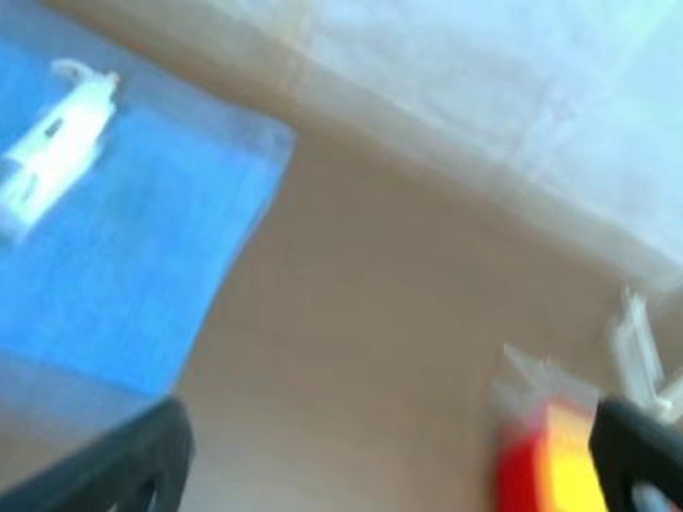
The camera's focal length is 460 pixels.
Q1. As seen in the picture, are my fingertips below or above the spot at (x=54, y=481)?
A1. above

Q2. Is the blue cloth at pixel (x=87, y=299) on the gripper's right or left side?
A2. left

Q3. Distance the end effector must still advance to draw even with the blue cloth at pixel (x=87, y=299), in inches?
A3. 7.6

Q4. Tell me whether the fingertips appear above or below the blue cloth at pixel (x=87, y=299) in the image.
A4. below

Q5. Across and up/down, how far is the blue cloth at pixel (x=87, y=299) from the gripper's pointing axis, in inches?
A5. 8.7 left / 3.9 down

